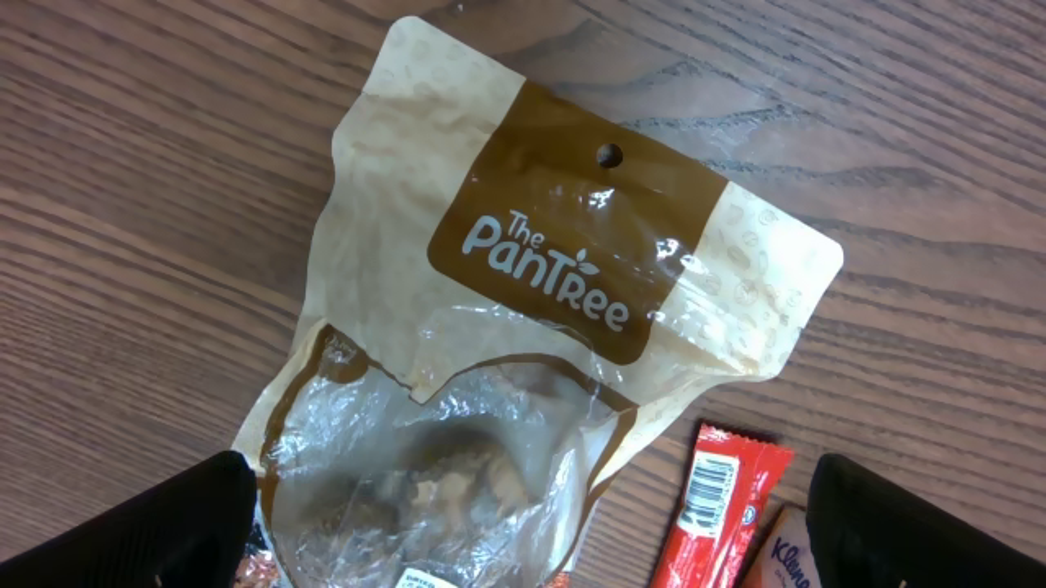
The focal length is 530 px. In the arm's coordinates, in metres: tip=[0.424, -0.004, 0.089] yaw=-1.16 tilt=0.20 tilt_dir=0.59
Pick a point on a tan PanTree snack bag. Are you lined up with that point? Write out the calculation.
Tan PanTree snack bag: at (556, 280)
Spot straight below the gripper: (529, 351)
Error right in the picture ≈ 0.007 m
Error up in the picture ≈ 0.022 m
Picture right, in the arm's axes = (cos(yaw), sin(yaw)) = (cos(-1.16), sin(-1.16)) = (0.399, -0.917)
Picture up, in the arm's axes = (-sin(yaw), cos(yaw)) = (0.917, 0.399)
Move = error right * picture right + error up * picture up = 0.007 * (0.399, -0.917) + 0.022 * (0.917, 0.399) = (0.023, 0.002) m
New position = tip + move = (0.424, -0.004) + (0.023, 0.002) = (0.447, -0.002) m
Length of the move = sqrt(0.023^2 + 0.002^2) = 0.023 m
Lined up (within 0.02 m)? 0.023 >= 0.02, so no
